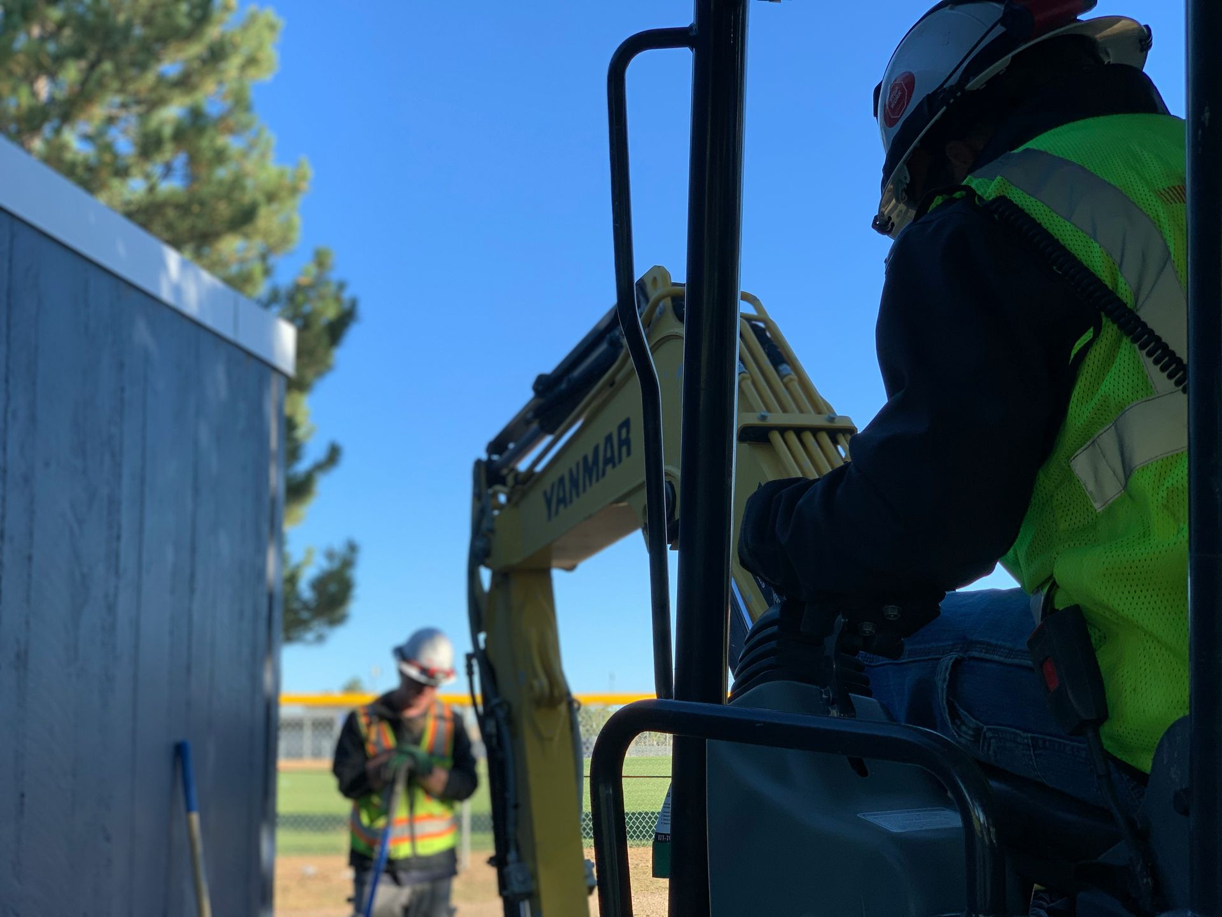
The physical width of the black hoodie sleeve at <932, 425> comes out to 0.15 meters.
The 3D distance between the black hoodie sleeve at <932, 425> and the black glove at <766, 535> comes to 0.22 meters.
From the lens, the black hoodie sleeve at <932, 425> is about 1.84 meters away.
